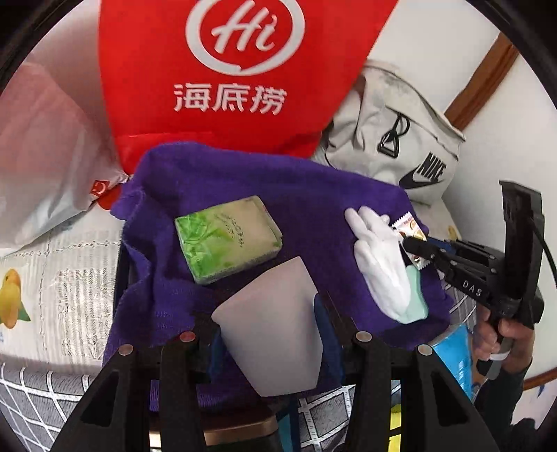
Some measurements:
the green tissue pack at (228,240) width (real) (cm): 7.6
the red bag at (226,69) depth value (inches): 4.8
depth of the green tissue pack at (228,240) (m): 0.156
